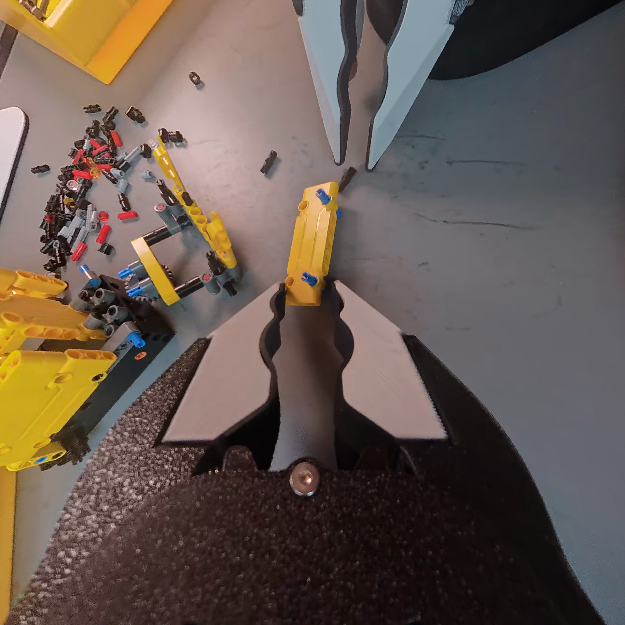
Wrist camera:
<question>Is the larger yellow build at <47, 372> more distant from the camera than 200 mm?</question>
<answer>No</answer>
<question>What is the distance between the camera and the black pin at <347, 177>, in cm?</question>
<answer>16.3 cm from the camera.</answer>
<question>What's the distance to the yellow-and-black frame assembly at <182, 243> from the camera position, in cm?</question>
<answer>Somewhere near 18.9 cm.</answer>
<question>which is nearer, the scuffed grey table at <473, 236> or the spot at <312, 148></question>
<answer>The scuffed grey table at <473, 236> is closest.</answer>
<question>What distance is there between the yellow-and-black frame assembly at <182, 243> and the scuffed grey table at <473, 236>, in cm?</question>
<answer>Approximately 18.6 cm.</answer>
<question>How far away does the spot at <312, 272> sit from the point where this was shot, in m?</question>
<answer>It's about 0.145 m away.</answer>
